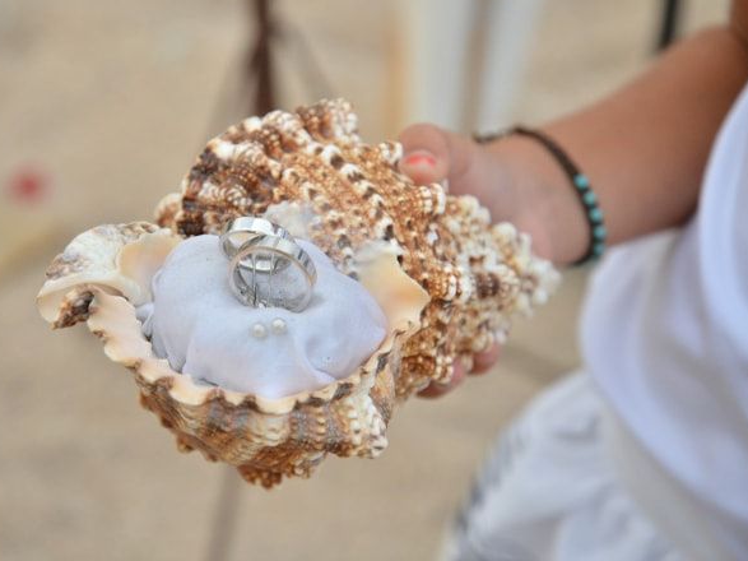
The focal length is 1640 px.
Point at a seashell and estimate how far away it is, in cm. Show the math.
Location: (358, 233)
Edges: (45, 318), (549, 264)
Span in pixels = √((549 − 45)² + (318 − 264)²) = 507 px
Actual span ≈ 13.9 cm
Distance from the camera = focal length × actual span ÷ span in pixels = 1640 × 13.9 ÷ 507 = 45.0 cm
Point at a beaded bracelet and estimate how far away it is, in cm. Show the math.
Location: (576, 185)
Edges: (520, 125), (605, 240)
Span in pixels = √((605 − 520)² + (240 − 125)²) = 143 px
Actual span ≈ 4.8 cm
Distance from the camera = focal length × actual span ÷ span in pixels = 1640 × 4.8 ÷ 143 = 55.0 cm
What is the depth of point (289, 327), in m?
0.413
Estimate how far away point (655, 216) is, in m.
0.563
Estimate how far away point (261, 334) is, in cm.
41.0
